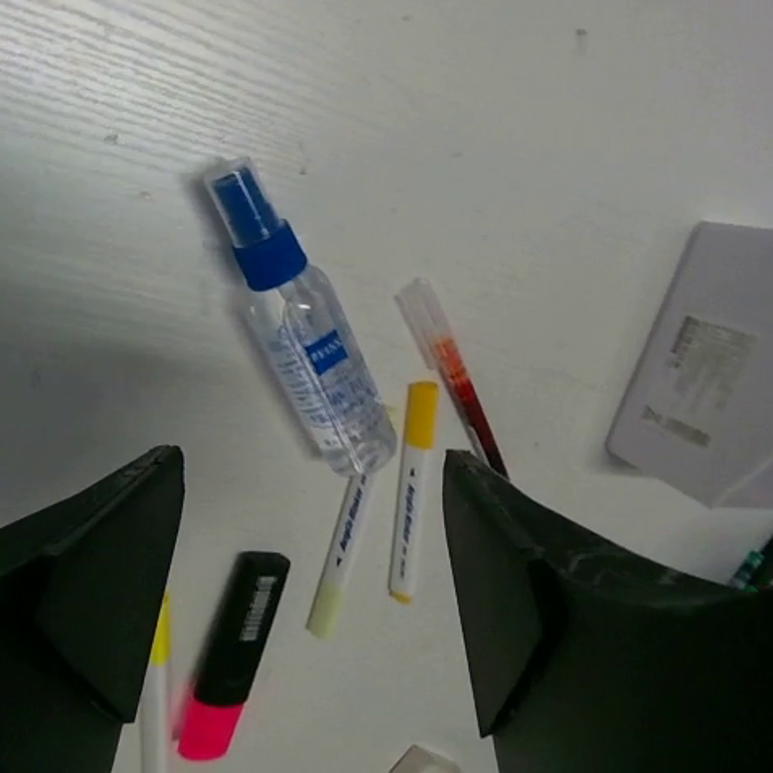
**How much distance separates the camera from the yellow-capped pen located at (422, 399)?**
29.3 cm

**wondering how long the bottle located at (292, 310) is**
13.4 cm

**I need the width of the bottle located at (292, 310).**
3.3 cm

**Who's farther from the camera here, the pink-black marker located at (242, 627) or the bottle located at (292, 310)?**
the pink-black marker

